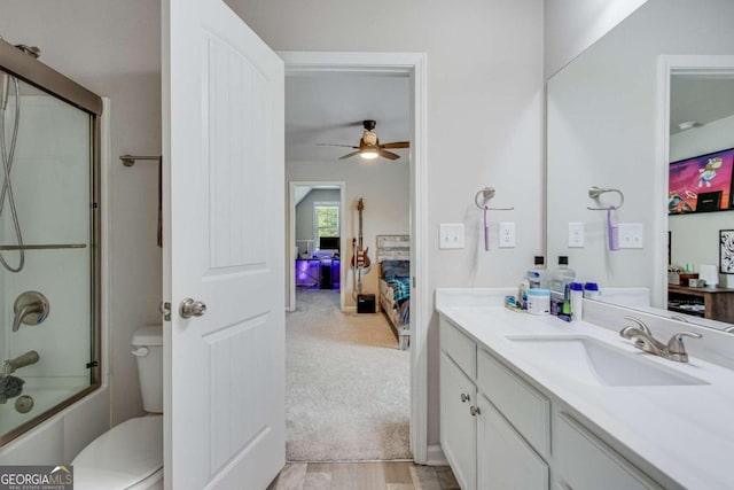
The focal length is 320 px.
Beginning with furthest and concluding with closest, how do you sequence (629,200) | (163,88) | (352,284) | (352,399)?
(352,284) > (352,399) > (629,200) > (163,88)

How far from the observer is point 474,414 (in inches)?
48.1

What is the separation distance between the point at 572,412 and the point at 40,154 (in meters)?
2.26

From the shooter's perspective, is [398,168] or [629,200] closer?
[629,200]

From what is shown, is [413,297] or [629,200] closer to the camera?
[629,200]

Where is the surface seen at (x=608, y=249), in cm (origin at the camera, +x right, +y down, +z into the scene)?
(106, 2, 139)

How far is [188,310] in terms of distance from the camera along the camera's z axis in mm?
1062

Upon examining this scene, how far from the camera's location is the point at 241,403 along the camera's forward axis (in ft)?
4.35

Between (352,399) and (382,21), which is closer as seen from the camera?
(382,21)

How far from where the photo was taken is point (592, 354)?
1.17m

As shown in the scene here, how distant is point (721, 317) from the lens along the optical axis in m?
0.94

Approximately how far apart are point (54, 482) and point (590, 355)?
6.40 ft

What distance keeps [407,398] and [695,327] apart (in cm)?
181

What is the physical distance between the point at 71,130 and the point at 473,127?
2030 millimetres

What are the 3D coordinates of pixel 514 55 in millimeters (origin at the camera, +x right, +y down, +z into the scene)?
(807, -1037, 1728)

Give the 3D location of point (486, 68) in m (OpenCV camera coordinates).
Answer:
(0.65, -0.96, 1.71)

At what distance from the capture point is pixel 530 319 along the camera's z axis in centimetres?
145

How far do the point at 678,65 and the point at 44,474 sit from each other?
261cm

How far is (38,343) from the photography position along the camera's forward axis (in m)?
1.44

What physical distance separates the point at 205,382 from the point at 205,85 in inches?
42.9

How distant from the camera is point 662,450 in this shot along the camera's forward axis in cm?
53

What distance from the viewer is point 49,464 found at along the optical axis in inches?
50.2

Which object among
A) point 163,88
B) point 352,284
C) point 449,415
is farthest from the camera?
point 352,284
